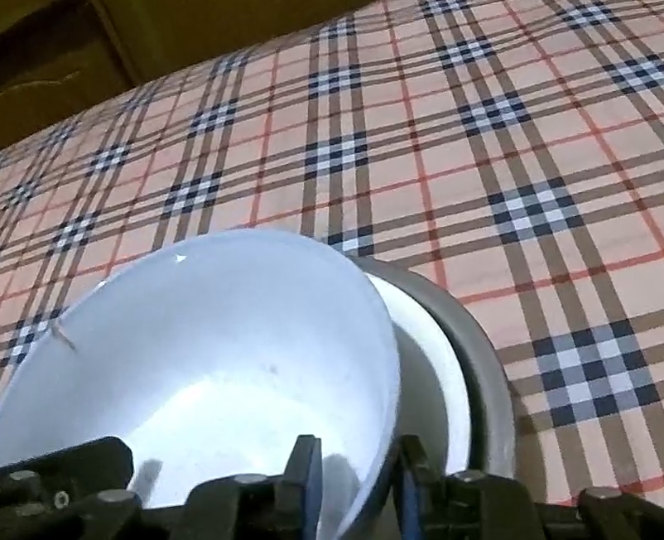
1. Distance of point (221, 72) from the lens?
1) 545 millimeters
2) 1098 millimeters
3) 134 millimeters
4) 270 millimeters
1
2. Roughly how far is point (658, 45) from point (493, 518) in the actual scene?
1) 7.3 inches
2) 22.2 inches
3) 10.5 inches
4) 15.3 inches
4
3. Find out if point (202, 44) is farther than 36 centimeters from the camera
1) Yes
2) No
1
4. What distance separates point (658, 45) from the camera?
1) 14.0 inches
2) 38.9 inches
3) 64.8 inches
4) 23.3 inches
1
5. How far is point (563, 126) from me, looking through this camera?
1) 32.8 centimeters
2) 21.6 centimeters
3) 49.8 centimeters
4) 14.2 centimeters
1
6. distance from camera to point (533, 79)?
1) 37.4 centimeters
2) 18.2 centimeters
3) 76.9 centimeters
1
